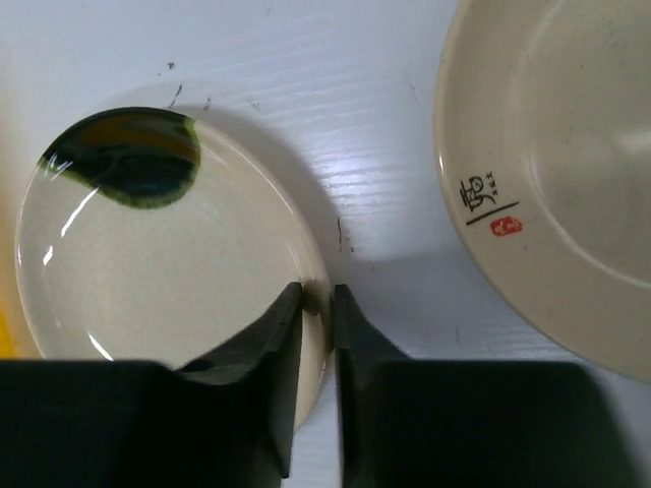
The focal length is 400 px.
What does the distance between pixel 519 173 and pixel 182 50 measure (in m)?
0.129

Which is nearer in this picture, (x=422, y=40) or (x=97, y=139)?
(x=422, y=40)

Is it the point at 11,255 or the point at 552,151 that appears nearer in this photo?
the point at 552,151

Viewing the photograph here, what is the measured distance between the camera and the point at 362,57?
0.131 metres

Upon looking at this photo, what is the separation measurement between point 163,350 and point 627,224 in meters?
0.181

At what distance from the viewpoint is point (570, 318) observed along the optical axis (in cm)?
11.7

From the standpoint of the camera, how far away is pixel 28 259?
7.18 inches

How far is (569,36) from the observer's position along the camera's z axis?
11.2 centimetres

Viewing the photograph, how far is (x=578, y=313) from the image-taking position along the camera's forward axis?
11.8 centimetres

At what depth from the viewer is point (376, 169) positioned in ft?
0.451

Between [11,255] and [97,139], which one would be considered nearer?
[97,139]

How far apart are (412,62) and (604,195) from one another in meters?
0.071

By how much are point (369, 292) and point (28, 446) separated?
0.124 meters

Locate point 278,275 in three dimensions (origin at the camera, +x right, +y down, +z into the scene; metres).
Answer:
(-0.021, 0.013, 0.153)

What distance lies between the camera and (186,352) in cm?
17.3

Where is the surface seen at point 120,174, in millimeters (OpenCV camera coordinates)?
(-85, -27, 158)

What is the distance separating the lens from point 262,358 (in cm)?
7.8
